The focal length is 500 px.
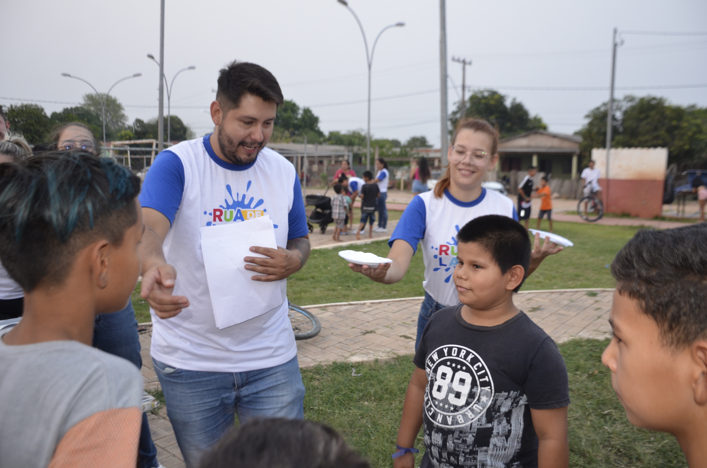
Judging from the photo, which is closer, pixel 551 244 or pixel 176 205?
pixel 176 205

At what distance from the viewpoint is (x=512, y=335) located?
6.59 feet

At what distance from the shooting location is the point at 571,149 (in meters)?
39.5

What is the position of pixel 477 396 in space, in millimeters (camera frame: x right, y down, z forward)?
(488, 641, 1959)

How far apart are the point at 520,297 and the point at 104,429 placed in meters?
7.06

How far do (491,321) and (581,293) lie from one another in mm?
6272

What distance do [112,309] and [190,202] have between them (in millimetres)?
893

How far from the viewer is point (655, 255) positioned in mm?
1236

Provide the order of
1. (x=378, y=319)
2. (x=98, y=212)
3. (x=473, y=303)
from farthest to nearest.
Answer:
1. (x=378, y=319)
2. (x=473, y=303)
3. (x=98, y=212)

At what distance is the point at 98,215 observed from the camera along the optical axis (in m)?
1.33

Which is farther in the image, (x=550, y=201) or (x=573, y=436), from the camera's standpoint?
(x=550, y=201)

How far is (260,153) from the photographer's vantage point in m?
2.50

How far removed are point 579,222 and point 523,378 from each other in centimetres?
1718

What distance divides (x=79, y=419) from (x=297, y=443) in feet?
2.00

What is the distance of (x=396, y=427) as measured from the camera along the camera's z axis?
3699mm

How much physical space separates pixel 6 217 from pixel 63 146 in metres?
2.95

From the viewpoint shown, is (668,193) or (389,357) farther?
(668,193)

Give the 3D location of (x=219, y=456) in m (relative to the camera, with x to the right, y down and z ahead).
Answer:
(-0.21, 0.35, 0.77)

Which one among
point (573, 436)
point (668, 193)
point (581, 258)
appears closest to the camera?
point (573, 436)

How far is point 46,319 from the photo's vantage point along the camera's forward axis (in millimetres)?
1275

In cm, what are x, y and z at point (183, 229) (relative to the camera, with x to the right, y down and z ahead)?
(-76, -2, 223)

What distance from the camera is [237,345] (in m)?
2.26

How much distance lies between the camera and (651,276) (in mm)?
1229
